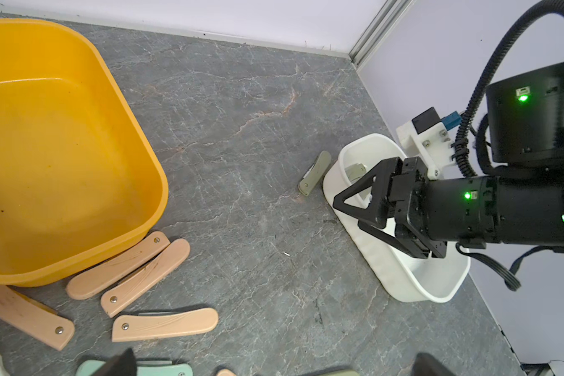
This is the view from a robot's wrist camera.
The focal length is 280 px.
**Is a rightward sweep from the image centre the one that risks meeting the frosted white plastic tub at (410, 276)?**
yes

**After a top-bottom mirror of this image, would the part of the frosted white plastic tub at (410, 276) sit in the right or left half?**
right

